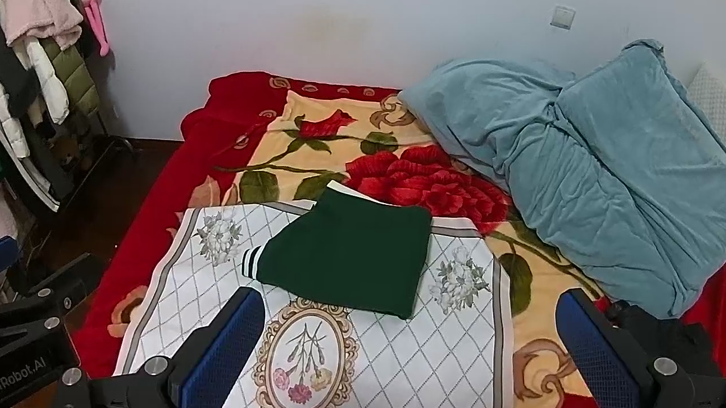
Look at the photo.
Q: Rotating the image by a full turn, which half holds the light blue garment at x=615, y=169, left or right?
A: Right.
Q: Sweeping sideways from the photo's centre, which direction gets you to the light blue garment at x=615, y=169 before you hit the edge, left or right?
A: Right.
